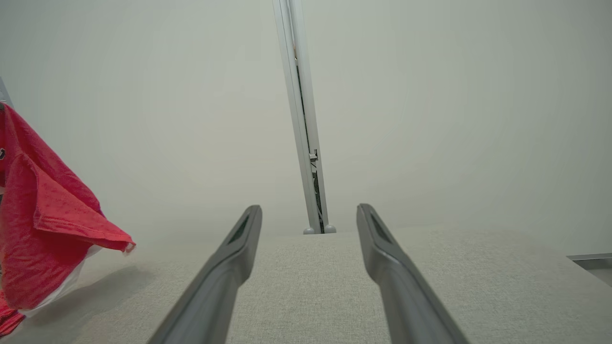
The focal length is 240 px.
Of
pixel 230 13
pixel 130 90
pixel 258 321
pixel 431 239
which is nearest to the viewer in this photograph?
pixel 258 321

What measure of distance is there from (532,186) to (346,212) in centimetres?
53.6

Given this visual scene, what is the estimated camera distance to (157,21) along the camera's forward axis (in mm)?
650

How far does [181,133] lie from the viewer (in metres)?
0.737

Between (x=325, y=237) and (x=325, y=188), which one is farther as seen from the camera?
(x=325, y=188)

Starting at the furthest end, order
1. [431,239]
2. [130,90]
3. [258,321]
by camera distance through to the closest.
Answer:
[130,90] > [431,239] > [258,321]

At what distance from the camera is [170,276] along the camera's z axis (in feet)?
1.333

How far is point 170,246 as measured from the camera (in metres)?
0.537

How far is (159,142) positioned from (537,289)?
92.4cm

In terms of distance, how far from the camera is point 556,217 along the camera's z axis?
672 mm

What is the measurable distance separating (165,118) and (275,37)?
0.417 meters

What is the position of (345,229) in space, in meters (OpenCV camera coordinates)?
(0.133, 0.196, 0.784)

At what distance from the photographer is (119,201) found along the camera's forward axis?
2.716 feet

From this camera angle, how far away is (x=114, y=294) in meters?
0.374

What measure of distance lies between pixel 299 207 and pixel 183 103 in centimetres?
47.8

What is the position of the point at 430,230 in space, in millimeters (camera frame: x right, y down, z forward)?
(244, 116, 459)

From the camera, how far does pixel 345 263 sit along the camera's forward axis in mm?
377

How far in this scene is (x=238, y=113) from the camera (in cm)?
70.2

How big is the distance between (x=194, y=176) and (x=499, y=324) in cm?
79.3

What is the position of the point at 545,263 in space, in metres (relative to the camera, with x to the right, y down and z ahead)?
(0.352, 0.136, 0.331)

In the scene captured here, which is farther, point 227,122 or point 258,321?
point 227,122

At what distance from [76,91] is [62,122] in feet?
0.420
